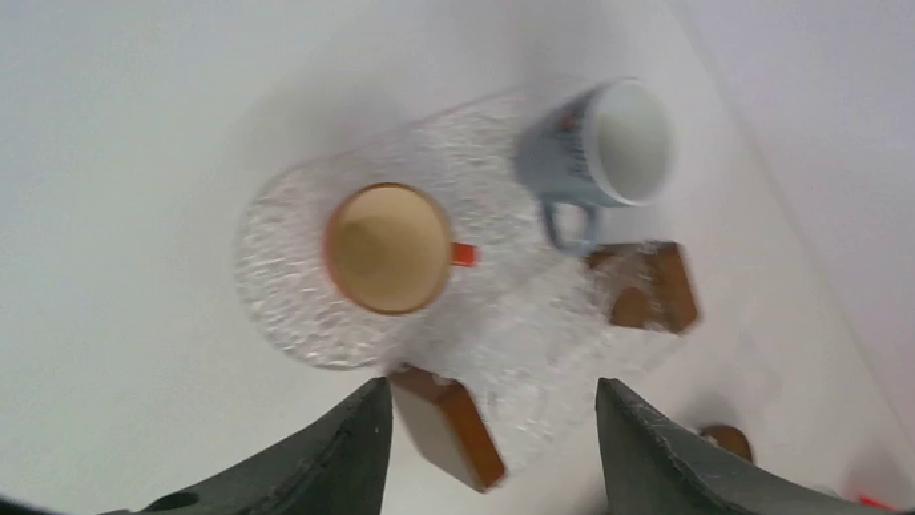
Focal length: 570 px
the grey-white mug width = 8.7 cm
the orange cup grip opening = 6.6 cm
camera depth of the grey-white mug = 30.3 cm
